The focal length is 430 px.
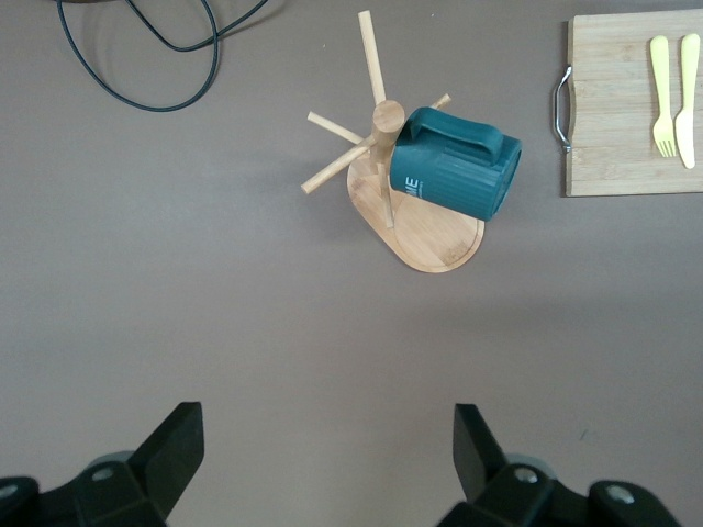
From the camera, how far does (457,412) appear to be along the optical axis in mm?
148

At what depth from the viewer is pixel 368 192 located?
603 millimetres

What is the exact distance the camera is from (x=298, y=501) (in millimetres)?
665

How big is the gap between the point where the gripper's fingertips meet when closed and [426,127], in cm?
26.1

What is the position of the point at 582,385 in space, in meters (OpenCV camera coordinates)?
(0.342, 0.177, 0.635)

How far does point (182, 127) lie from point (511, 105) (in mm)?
469

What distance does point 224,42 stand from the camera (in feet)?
1.957

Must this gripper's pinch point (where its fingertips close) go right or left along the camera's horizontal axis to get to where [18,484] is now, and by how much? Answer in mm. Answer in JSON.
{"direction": "left", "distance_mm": 68}

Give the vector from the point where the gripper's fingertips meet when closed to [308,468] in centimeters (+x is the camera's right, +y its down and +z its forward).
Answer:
(-6.3, 24.9, 49.5)

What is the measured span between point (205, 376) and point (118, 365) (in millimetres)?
137

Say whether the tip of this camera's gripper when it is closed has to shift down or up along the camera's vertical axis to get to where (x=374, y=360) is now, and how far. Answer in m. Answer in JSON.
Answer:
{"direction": "down", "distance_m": 0.076}

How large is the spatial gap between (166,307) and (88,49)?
0.385 m

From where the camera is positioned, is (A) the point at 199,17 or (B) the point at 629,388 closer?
(A) the point at 199,17

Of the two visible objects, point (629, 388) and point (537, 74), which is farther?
point (629, 388)

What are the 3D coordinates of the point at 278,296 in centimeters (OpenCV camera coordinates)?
(-11.3, 4.3, 63.2)

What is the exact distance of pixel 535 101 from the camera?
0.595 meters

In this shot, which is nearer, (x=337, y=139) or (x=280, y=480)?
(x=337, y=139)

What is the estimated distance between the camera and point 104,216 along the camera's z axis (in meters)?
0.625

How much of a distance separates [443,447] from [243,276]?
400 mm

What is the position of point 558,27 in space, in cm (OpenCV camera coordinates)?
(28.2, -33.3, 58.3)

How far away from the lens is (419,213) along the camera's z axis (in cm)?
60.5

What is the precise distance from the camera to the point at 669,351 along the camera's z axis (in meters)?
0.626

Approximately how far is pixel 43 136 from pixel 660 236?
0.907 meters

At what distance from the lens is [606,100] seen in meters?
0.576

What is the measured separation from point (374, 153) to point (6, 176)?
1.851 feet
